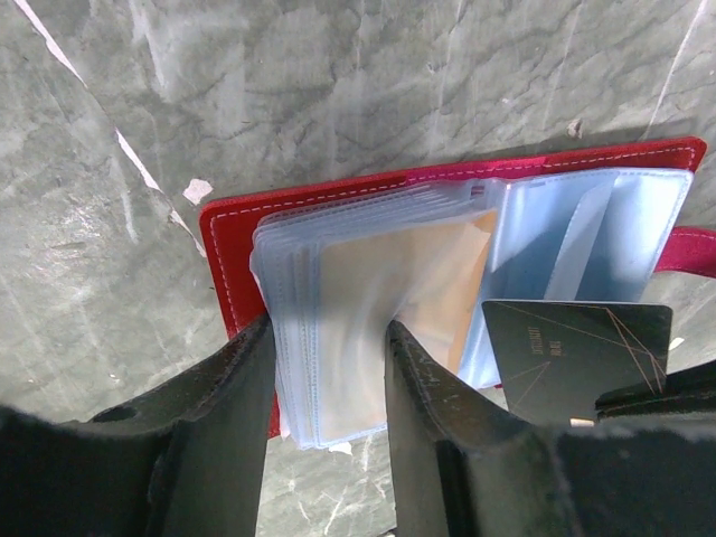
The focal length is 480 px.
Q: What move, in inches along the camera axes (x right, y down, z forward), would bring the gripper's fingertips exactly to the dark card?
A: [3.2, 0.3, 0.4]
